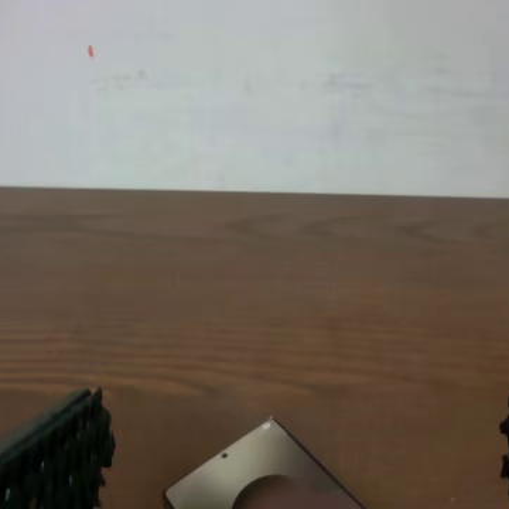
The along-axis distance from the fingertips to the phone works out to 4.1 inches.
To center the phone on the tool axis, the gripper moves 1.2 inches left and 5.9 inches down.
